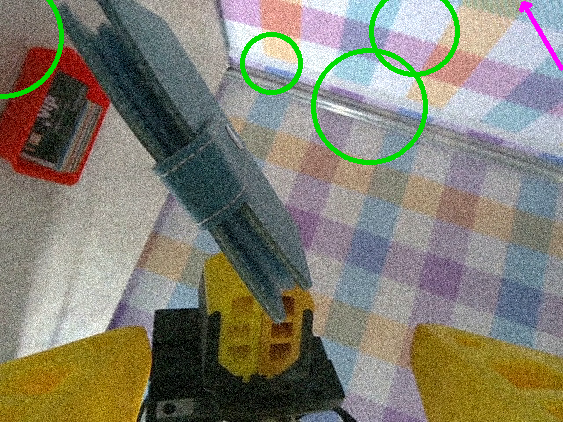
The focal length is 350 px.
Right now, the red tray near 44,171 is 375 mm from the gripper tips.
